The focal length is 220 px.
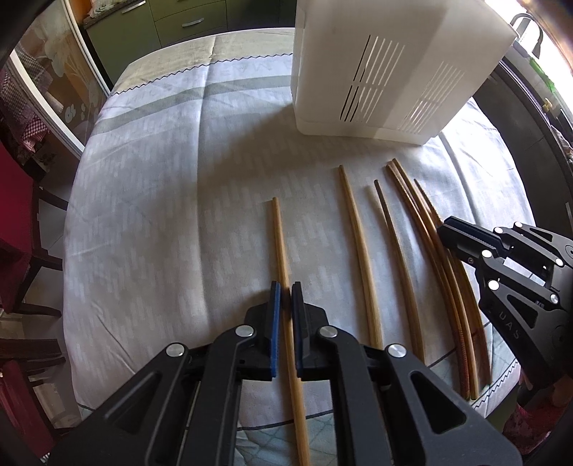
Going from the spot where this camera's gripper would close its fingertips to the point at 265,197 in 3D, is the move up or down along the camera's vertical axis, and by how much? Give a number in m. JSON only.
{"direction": "up", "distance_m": 0.060}

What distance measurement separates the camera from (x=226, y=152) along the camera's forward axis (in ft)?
0.511

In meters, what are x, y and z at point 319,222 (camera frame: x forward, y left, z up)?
(0.145, -0.023, 0.009)

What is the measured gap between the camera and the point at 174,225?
0.138m

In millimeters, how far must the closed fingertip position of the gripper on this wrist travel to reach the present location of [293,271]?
14

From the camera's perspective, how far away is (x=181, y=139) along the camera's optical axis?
15.8cm

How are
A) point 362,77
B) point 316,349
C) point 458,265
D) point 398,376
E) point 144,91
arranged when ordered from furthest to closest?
1. point 144,91
2. point 458,265
3. point 362,77
4. point 316,349
5. point 398,376

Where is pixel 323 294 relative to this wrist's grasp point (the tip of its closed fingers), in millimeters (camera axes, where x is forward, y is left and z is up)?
(1, -24, -2)

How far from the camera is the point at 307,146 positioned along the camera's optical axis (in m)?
0.161

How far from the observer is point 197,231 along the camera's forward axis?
13.8 centimetres

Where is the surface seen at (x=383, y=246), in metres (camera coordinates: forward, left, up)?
(0.143, -0.068, -0.008)

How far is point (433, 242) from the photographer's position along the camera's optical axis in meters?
0.144

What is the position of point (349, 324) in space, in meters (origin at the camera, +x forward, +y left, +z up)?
(0.127, -0.041, -0.056)

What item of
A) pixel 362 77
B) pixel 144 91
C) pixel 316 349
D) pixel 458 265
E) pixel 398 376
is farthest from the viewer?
pixel 144 91

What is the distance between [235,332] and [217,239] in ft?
0.246

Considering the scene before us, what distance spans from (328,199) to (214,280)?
92 millimetres

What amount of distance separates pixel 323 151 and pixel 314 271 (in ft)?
0.301

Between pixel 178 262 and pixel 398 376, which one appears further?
pixel 178 262

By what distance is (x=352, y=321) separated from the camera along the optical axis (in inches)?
5.02

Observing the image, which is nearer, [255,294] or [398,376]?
[398,376]

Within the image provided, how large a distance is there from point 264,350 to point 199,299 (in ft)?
0.240

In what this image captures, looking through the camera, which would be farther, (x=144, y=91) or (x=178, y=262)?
(x=144, y=91)

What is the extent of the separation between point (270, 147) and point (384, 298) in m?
0.136

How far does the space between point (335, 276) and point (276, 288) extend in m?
0.041

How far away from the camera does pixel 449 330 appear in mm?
127

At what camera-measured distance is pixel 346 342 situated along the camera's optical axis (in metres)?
0.068

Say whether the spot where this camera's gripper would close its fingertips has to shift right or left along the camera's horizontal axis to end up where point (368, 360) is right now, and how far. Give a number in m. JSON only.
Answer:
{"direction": "right", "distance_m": 0.029}
